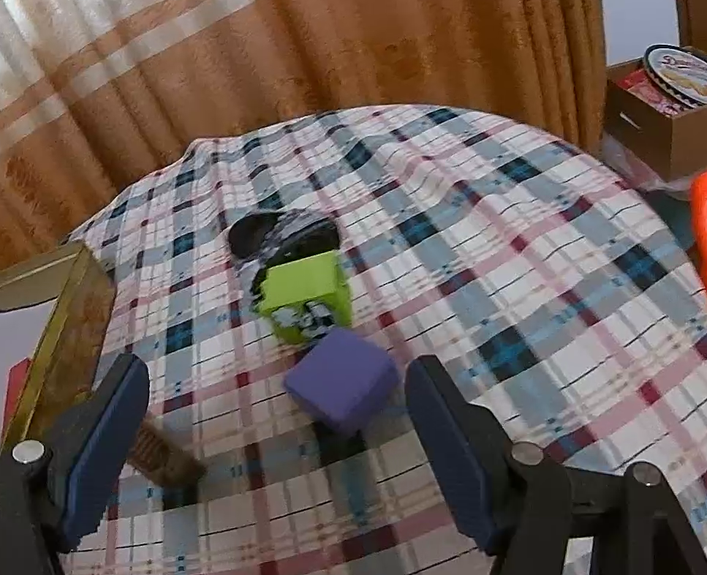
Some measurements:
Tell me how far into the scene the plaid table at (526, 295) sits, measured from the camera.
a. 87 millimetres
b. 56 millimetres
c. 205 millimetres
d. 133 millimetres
c.

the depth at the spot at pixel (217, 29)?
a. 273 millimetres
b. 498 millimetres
b.

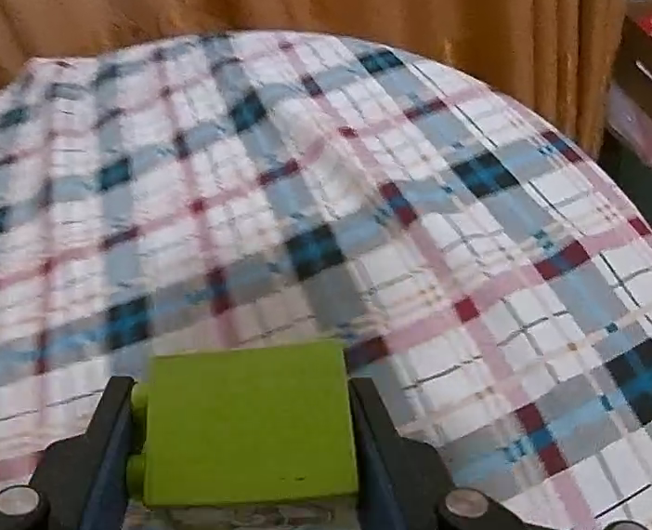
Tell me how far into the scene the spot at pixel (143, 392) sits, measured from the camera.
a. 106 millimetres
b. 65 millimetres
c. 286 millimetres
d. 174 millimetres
a.

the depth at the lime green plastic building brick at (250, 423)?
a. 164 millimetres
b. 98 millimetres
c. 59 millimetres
b.

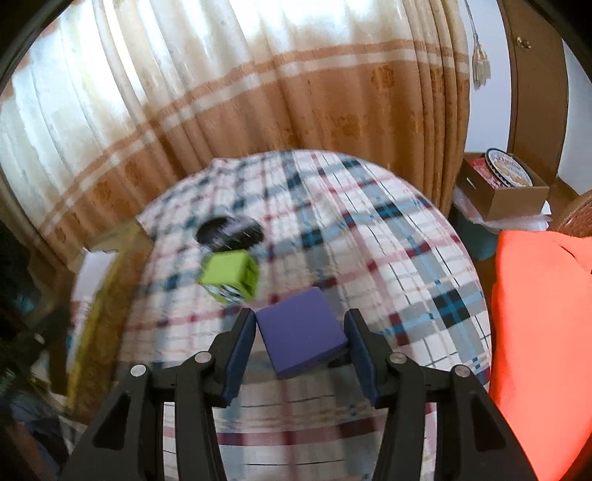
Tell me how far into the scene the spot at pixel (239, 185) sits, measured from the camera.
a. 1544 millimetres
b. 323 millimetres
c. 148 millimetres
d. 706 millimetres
b.

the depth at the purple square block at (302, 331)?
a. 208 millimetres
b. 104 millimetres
b.

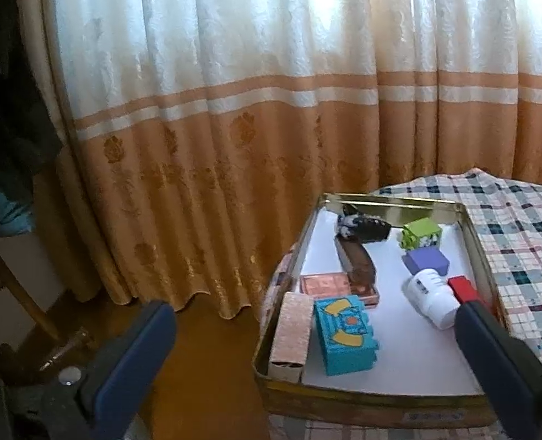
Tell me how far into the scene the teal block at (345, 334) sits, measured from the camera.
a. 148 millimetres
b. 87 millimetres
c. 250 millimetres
c.

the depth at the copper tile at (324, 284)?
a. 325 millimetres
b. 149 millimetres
a.

